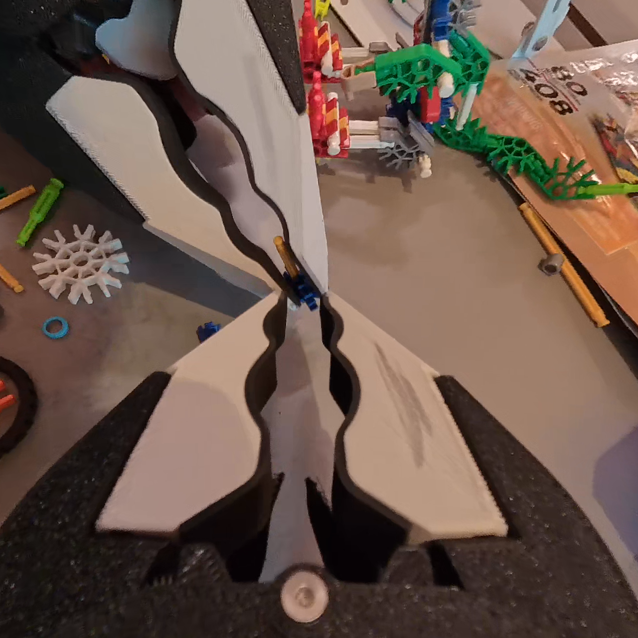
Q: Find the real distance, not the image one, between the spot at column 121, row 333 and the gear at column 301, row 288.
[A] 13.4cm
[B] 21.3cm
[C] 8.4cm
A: [C] 8.4cm
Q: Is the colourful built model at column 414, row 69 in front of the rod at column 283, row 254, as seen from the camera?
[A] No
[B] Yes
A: [A] No
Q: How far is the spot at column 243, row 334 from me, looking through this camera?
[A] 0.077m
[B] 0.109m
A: [B] 0.109m
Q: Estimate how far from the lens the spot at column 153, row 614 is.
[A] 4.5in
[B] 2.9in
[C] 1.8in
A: [C] 1.8in
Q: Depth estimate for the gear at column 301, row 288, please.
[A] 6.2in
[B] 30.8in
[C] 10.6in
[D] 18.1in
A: [A] 6.2in
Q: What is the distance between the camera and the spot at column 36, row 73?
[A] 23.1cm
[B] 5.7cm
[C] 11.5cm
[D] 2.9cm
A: [C] 11.5cm
